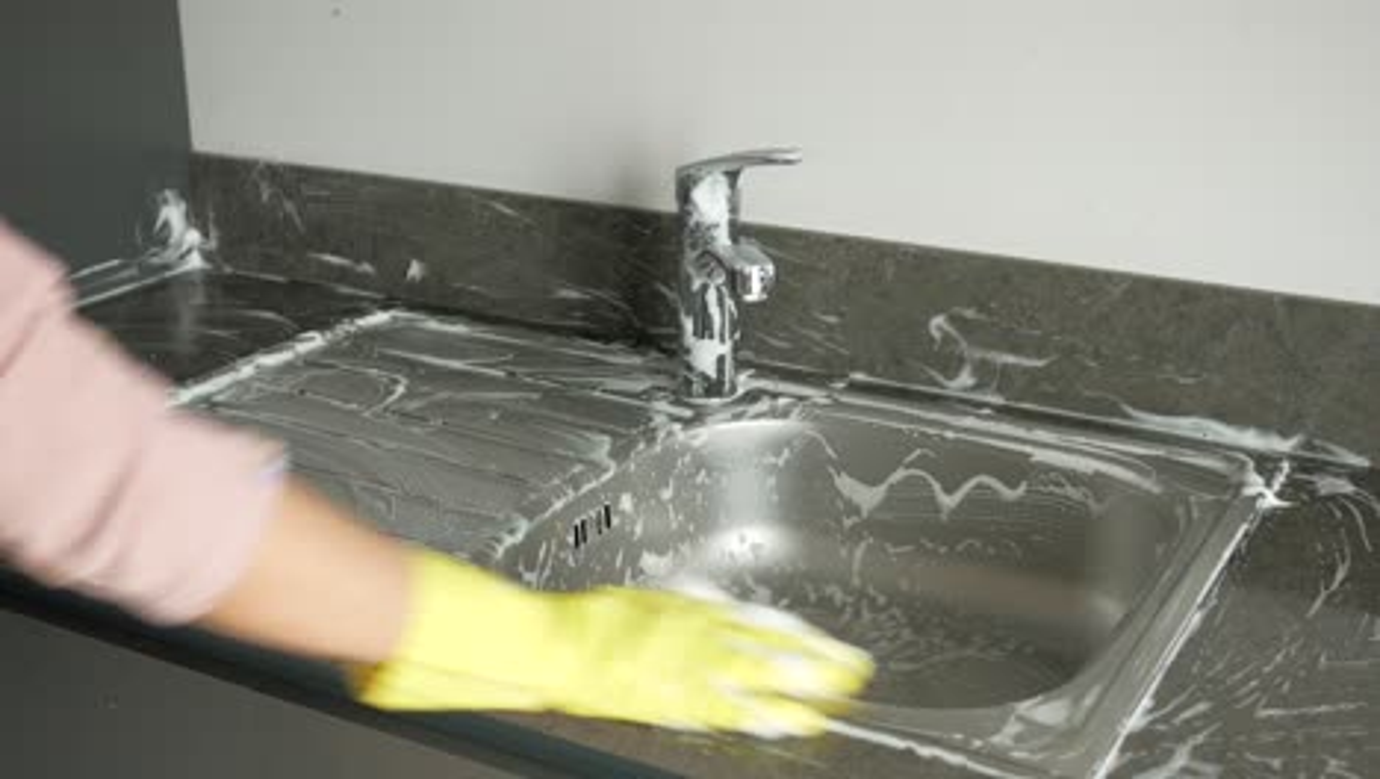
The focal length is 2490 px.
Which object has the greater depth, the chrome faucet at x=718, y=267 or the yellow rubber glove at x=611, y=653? The chrome faucet.
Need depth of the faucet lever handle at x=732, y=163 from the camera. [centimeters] 164.6 cm.
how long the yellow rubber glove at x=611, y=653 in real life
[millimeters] 283 mm.
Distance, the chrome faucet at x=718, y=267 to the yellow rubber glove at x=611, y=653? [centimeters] 34.2 cm.
